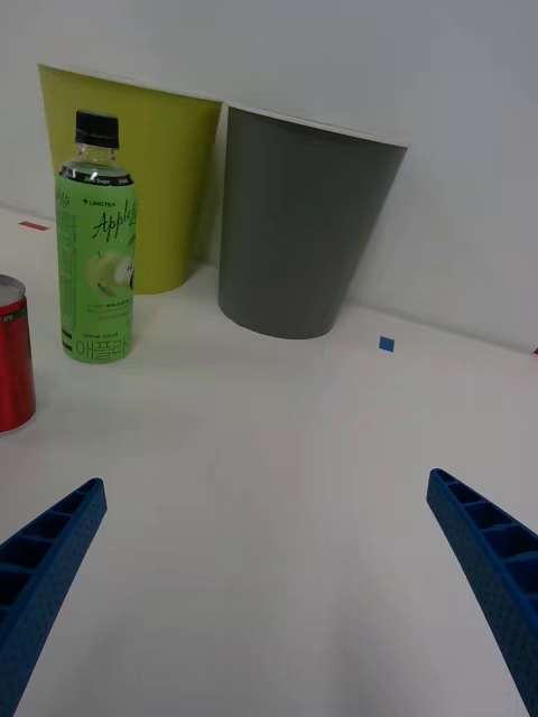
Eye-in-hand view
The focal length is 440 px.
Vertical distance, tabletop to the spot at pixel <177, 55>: 26.3 centimetres
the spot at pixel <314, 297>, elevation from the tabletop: 5.7 centimetres
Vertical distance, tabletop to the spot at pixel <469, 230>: 14.3 centimetres
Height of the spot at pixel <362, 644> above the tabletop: 0.0 centimetres
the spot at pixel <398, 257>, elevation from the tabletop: 8.4 centimetres
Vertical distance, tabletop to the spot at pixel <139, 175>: 14.4 centimetres
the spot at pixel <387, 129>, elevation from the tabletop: 23.5 centimetres
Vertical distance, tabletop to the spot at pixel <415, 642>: 0.0 centimetres
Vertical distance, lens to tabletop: 24.3 centimetres
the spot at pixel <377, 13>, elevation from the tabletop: 34.3 centimetres
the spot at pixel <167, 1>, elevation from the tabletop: 31.5 centimetres
